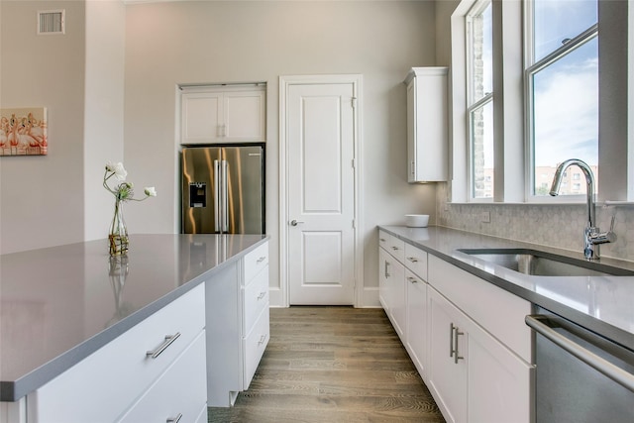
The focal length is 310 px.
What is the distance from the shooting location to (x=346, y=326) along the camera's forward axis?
9.05 feet

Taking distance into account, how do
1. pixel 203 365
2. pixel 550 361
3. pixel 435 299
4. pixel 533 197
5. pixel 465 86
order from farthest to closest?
1. pixel 465 86
2. pixel 533 197
3. pixel 435 299
4. pixel 203 365
5. pixel 550 361

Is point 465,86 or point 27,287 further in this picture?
point 465,86

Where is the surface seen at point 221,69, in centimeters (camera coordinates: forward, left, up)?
(336, 105, 155)

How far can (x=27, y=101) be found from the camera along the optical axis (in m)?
3.06

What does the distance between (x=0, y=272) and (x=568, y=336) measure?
1.64 meters

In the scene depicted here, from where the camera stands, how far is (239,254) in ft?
4.55

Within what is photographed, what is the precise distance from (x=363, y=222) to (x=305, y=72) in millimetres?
1729

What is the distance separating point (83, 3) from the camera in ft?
9.92

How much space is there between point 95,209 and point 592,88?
3.97 meters

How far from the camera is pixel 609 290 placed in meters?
0.80

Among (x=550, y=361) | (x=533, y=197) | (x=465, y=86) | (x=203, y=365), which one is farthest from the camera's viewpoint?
(x=465, y=86)

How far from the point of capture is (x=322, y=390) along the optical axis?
179 cm

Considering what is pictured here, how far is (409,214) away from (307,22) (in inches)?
92.2

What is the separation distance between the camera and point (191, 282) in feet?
2.92

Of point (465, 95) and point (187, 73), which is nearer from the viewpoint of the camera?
point (465, 95)

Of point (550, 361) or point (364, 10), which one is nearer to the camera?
point (550, 361)

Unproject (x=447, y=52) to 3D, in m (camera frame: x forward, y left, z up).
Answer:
(2.94, -1.25, 1.53)

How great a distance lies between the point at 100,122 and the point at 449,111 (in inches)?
138

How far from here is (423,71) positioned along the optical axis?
2953 millimetres

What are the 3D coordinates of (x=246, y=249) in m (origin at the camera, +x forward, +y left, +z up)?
(1.53, 0.35, -0.19)

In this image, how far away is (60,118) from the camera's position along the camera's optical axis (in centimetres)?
303

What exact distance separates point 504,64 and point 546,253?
1333 mm
